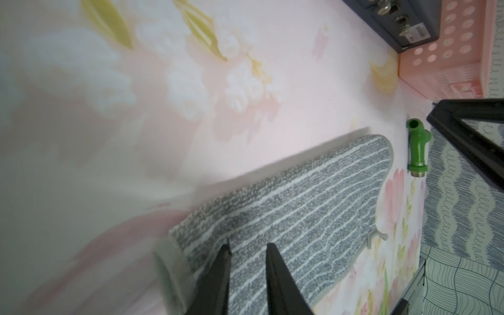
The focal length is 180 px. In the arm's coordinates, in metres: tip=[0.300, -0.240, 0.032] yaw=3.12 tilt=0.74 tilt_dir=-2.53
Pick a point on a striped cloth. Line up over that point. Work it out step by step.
Striped cloth: at (308, 209)
Where the gripper would land: (230, 237)
Offset right in the picture ≈ 0.078 m
Offset up in the picture ≈ 0.000 m
Picture right, in the arm's axes = (cos(yaw), sin(yaw)) = (cos(3.12), sin(3.12)) = (-1.000, 0.022)
Picture up, in the arm's axes = (-sin(yaw), cos(yaw)) = (-0.022, -1.000)
Move = offset right × picture right + offset up × picture up = 0.078 × (-1.000, 0.022) + 0.000 × (-0.022, -1.000) = (-0.078, 0.002) m
Target = tip + move = (0.300, -0.240) + (-0.078, 0.002) = (0.222, -0.238) m
Length of the move = √((-0.078)² + 0.002²) = 0.078 m
Lined up before moving (within 0.02 m)? 0.078 ≥ 0.02, so no
